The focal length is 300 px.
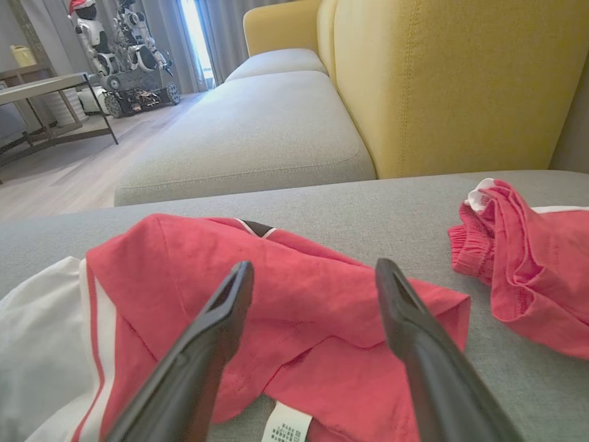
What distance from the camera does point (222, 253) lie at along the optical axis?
0.610 feet

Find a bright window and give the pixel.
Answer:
(191, 31)

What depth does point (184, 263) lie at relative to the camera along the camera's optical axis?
18.0cm

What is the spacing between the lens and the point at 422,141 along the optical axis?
0.52m

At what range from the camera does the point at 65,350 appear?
0.16 metres

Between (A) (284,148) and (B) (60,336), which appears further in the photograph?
(A) (284,148)

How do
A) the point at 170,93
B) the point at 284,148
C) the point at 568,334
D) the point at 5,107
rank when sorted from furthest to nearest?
the point at 170,93
the point at 5,107
the point at 284,148
the point at 568,334

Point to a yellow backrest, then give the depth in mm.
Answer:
[458,79], 463 mm

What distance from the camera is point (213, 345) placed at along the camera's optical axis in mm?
75

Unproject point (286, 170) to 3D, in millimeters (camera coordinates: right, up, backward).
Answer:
(-16, 100, -612)

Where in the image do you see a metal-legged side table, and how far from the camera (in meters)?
(21,88), 1.872 meters

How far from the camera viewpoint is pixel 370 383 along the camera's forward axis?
167 mm

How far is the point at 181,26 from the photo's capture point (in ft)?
10.86

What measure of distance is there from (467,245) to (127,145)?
8.012 feet

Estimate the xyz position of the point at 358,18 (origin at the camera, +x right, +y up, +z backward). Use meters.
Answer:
(0.158, 0.501, -0.773)

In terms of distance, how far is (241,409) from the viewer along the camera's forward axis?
17.0cm

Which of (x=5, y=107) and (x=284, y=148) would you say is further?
(x=5, y=107)

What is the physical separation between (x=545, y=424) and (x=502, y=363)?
0.125 feet

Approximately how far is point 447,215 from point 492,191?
84 millimetres

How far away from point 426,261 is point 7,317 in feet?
0.96
